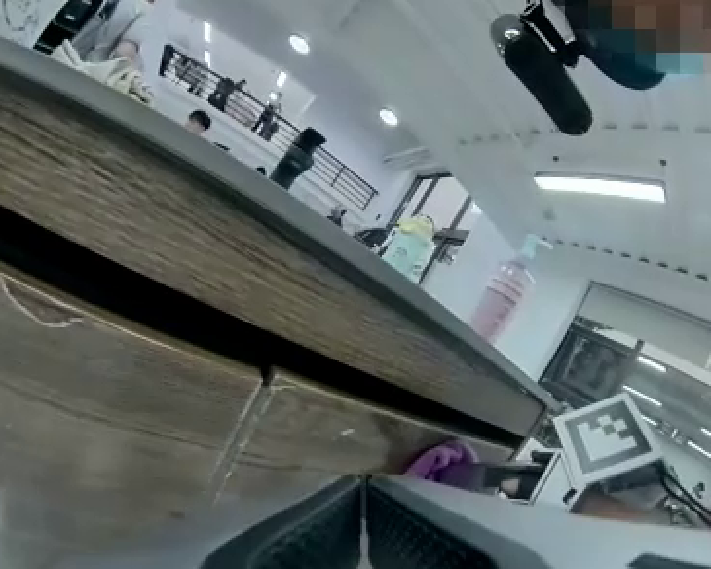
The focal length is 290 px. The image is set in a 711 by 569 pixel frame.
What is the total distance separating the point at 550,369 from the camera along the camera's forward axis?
11.212ft

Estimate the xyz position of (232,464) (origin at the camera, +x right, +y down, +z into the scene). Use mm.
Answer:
(-91, 129, 178)

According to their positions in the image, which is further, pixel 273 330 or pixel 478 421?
pixel 478 421

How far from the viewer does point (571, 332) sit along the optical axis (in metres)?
3.412

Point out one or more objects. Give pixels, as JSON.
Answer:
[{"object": "cabinet doors", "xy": [16, 365]}]

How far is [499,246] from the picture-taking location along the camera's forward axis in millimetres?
4712

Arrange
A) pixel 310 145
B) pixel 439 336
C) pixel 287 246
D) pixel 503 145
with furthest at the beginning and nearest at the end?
pixel 503 145, pixel 310 145, pixel 439 336, pixel 287 246

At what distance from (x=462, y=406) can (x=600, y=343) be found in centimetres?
419.4

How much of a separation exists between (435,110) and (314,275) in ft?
11.912

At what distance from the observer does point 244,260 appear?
153 mm

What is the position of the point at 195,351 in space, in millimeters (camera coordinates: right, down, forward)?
(-94, 37, 155)

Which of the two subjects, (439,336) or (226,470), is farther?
(439,336)

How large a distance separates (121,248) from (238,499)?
0.202 meters

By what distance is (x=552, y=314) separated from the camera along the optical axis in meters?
3.573

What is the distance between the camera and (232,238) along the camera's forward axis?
147mm

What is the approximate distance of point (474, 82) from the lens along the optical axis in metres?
2.383

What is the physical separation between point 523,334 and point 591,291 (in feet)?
3.796

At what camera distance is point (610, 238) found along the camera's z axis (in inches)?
117.36
